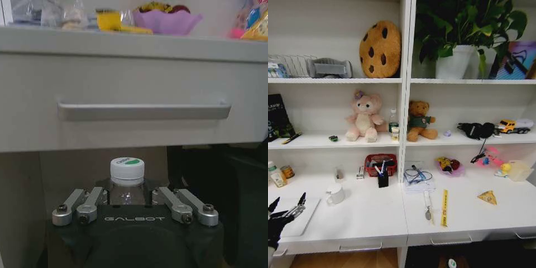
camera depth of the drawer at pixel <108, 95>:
27.6 centimetres
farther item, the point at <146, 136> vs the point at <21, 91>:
the point at <146, 136>
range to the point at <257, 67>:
31.4 centimetres
